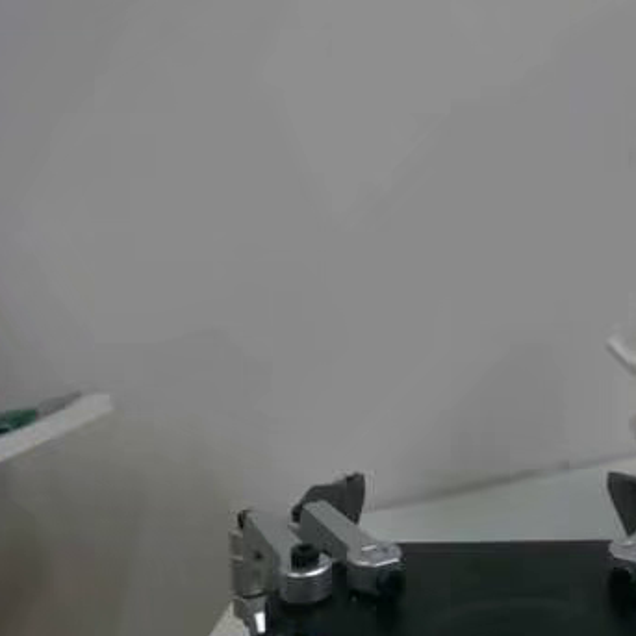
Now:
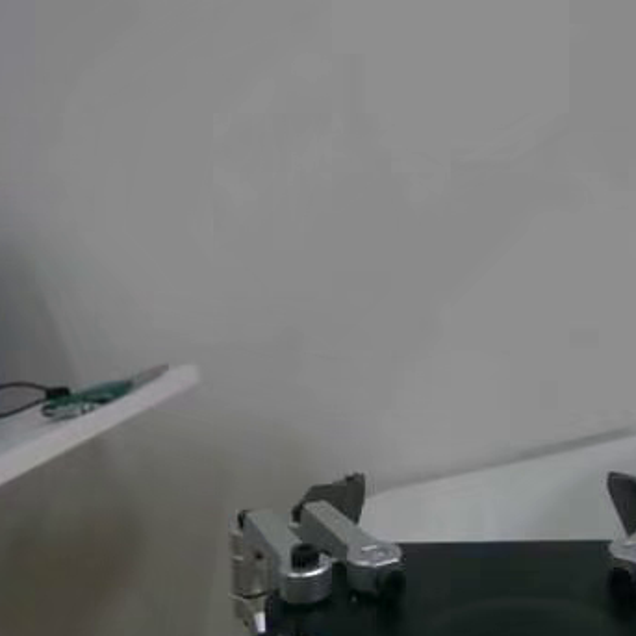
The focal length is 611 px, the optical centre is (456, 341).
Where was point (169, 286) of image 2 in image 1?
[89, 311]
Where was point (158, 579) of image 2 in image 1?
[61, 613]
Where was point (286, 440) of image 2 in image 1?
[204, 470]
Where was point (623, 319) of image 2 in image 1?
[541, 361]
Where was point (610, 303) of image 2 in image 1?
[529, 345]
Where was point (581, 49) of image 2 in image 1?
[505, 104]
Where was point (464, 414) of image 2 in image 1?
[385, 448]
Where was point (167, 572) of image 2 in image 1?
[72, 605]
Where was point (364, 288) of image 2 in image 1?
[289, 321]
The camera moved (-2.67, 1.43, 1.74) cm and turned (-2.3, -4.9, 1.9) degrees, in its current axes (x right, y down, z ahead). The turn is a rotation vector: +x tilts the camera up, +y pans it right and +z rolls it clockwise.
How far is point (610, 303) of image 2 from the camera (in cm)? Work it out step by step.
Match in image 1: (529, 345)
Lens distortion: small
Corrected for the turn = (529, 345) rotated by (2.3, 4.9, -1.9) degrees = (582, 317)
Parallax in x = 582 - 610 = -28 px
Pixels from centre = 582 - 456 = 126 px
Depth = (focal length * move right - pixels from centre * move ahead) / parallax = (611 * (-2.67) - 126 * 1.74) / (-28) = (-1631.37 - 219.24) / (-28) = -1850.61 / (-28) = 66.1 cm
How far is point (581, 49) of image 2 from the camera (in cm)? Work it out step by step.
Match in image 1: (505, 104)
Lens distortion: small
Corrected for the turn = (505, 104) rotated by (2.3, 4.9, -1.9) degrees = (551, 70)
Parallax in x = 551 - 581 = -30 px
Pixels from centre = 551 - 456 = 95 px
Depth = (focal length * move right - pixels from centre * move ahead) / parallax = (611 * (-2.67) - 95 * 1.74) / (-30) = (-1631.37 - 165.3) / (-30) = -1796.67 / (-30) = 59.9 cm
